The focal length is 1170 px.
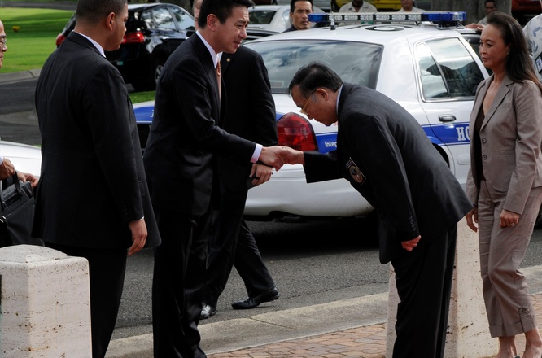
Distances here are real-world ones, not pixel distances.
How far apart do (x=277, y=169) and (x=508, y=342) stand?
59.5 inches

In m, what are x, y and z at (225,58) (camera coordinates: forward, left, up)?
(7.27, 0.28, 0.75)

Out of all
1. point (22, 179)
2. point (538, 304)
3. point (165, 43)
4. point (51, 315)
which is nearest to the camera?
point (51, 315)

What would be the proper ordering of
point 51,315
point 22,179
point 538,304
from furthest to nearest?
point 538,304 → point 22,179 → point 51,315

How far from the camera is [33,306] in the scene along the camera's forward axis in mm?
4685

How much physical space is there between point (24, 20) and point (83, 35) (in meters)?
48.1

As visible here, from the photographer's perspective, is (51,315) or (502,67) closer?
(51,315)

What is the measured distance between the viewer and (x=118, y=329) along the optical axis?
285 inches

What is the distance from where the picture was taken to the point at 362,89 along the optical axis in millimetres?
5508

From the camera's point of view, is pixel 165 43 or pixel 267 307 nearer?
pixel 267 307

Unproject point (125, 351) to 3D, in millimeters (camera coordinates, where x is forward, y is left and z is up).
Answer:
(6704, 826, -979)

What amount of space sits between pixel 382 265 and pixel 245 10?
3532mm

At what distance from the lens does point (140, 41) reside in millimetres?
21863

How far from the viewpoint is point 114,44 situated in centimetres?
520

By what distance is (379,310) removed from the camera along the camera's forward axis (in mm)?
7598

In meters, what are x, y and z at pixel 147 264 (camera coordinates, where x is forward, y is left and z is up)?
(9.02, 0.94, -0.66)

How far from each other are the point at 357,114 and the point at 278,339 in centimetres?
207

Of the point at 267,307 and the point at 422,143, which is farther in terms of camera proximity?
the point at 267,307

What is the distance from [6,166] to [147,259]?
3796 millimetres

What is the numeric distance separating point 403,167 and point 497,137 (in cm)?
89

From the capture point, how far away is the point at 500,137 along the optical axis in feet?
19.7

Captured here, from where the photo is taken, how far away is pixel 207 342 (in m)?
6.92

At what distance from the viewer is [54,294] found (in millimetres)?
4757
